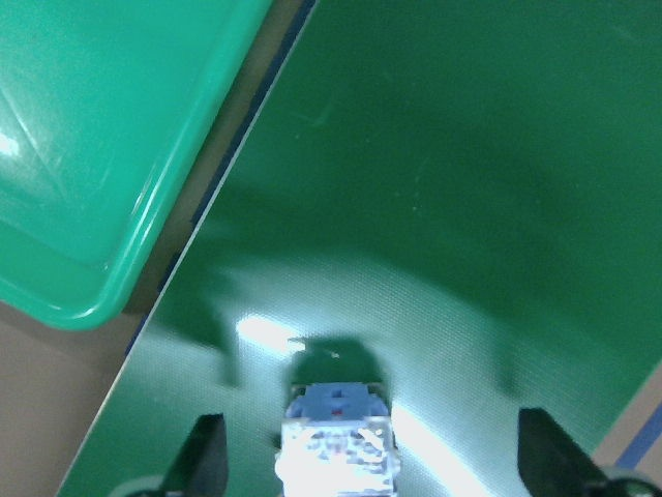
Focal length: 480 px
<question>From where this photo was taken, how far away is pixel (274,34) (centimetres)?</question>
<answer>20.6 cm.</answer>
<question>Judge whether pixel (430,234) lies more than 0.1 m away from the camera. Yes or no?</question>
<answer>Yes.</answer>
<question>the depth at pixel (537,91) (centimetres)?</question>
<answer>14.1 cm.</answer>
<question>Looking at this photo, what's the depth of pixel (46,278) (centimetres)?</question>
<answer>21.5 cm.</answer>
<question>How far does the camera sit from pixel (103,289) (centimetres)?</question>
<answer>20.7 cm.</answer>
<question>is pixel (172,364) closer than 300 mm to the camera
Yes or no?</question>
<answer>Yes.</answer>
